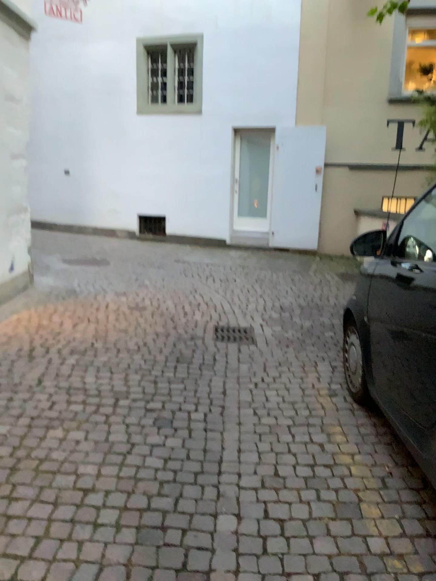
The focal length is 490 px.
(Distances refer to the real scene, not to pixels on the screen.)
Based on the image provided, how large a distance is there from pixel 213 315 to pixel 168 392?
70.5 inches

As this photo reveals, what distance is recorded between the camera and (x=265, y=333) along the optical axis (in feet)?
14.2

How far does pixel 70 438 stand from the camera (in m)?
2.48

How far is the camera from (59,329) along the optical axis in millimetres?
4133

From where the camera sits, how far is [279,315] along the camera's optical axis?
16.1 ft

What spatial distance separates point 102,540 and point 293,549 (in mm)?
718

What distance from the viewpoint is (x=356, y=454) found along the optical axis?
95.8 inches

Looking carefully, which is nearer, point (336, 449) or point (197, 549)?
point (197, 549)

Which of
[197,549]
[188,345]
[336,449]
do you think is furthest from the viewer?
[188,345]

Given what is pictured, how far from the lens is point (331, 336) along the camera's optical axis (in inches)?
169

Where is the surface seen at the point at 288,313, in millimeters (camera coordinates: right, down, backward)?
(734, 299, -4992)

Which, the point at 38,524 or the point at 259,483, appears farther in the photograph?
the point at 259,483

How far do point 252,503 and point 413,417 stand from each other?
2.57 ft

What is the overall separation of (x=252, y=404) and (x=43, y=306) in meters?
2.66

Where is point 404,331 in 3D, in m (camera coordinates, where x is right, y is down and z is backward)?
(0.81, 0.20, -2.10)

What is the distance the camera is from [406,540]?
1.87 metres

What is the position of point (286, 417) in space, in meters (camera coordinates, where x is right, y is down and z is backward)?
(0.40, 0.78, -2.83)

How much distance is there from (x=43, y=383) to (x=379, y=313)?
2089 mm

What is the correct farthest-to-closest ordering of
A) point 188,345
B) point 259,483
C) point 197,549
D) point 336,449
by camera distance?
1. point 188,345
2. point 336,449
3. point 259,483
4. point 197,549

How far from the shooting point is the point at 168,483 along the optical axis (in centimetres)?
217

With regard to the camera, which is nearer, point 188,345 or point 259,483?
point 259,483

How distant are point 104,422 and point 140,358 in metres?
0.97

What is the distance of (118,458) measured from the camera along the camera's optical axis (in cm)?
233
